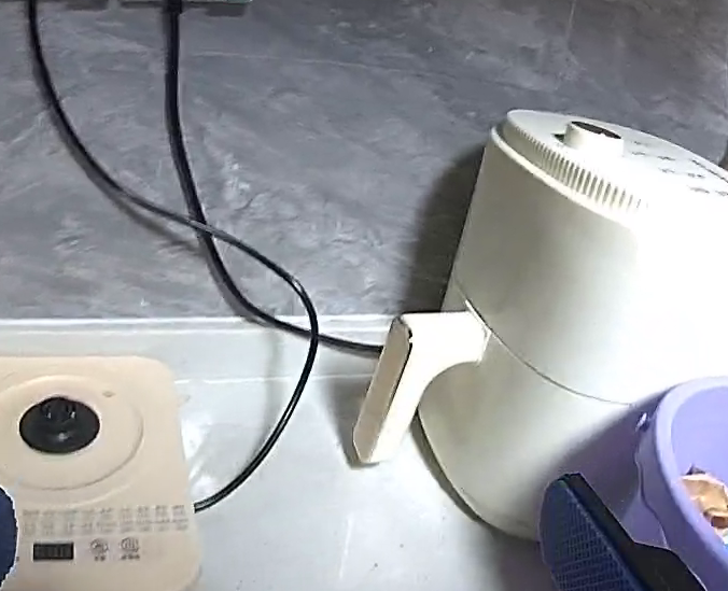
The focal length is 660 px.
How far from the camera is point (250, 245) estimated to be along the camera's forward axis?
50.2 cm

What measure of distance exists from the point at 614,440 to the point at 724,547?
145 millimetres

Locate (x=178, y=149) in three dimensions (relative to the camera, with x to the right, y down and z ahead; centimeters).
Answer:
(-12.7, -10.2, 43.9)

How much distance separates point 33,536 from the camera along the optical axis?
0.33 metres

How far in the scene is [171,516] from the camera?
371 mm

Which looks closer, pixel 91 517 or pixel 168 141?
pixel 91 517

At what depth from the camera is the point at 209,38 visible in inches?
16.17

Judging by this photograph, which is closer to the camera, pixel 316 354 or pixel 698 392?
pixel 698 392

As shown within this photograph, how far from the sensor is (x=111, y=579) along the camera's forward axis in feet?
1.05

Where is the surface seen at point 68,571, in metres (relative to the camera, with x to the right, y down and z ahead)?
(-0.159, 0.154, 0.318)

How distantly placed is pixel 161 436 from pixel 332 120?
256 mm

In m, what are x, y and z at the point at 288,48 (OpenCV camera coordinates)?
(-0.049, -0.170, 0.433)

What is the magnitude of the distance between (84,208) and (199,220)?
8.5 cm

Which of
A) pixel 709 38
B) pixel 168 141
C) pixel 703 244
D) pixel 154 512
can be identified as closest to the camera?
pixel 703 244

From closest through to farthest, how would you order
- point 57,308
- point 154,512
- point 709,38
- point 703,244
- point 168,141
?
1. point 703,244
2. point 154,512
3. point 168,141
4. point 57,308
5. point 709,38

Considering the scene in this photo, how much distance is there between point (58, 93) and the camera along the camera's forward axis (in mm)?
393

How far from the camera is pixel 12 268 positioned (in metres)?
0.44

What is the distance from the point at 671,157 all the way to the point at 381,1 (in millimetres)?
236

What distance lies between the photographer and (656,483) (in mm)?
279

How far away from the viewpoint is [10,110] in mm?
387

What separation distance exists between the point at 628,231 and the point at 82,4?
354 mm

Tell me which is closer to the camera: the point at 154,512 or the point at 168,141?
the point at 154,512

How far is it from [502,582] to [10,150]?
0.45m
